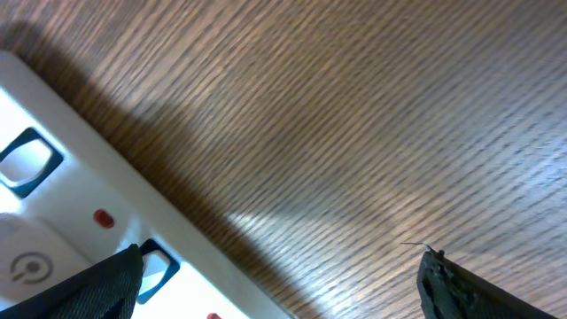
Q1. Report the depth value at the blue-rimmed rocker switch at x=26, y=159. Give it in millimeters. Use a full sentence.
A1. The blue-rimmed rocker switch at x=26, y=159 is at a depth of 95 mm.

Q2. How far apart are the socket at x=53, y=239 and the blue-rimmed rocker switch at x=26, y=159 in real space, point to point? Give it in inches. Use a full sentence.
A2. Between the socket at x=53, y=239 and the blue-rimmed rocker switch at x=26, y=159, the distance is 1.1 in.

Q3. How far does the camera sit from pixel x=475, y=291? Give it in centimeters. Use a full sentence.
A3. From where the picture was taken, pixel x=475, y=291 is about 6.8 cm away.

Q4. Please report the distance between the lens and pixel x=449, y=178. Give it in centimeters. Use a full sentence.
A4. The estimated depth of pixel x=449, y=178 from the camera is 9.8 cm.

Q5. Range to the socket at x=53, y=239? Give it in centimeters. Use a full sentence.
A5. The camera sees the socket at x=53, y=239 at a depth of 8.9 cm.

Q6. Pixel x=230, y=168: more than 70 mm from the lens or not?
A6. Yep

